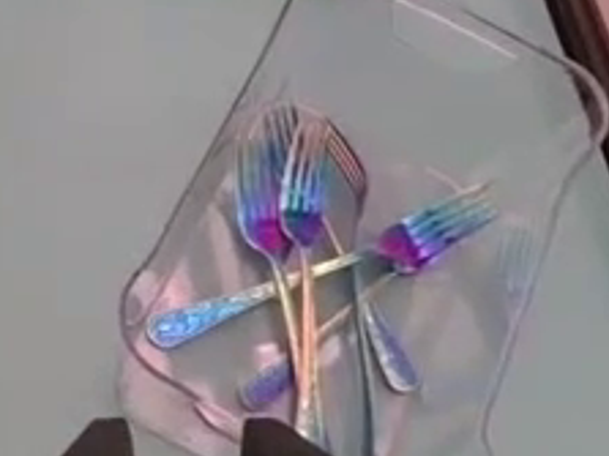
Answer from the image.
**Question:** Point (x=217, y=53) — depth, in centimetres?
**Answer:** The camera is 57.3 cm from point (x=217, y=53).

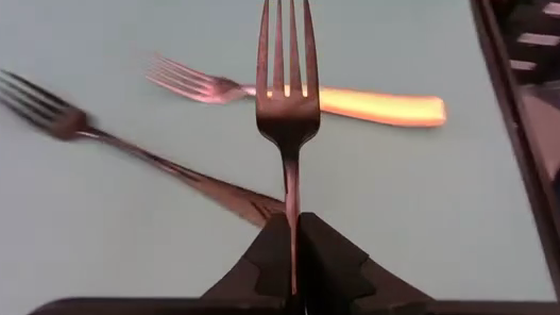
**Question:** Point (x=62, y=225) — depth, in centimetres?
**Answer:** The camera is 18.3 cm from point (x=62, y=225).

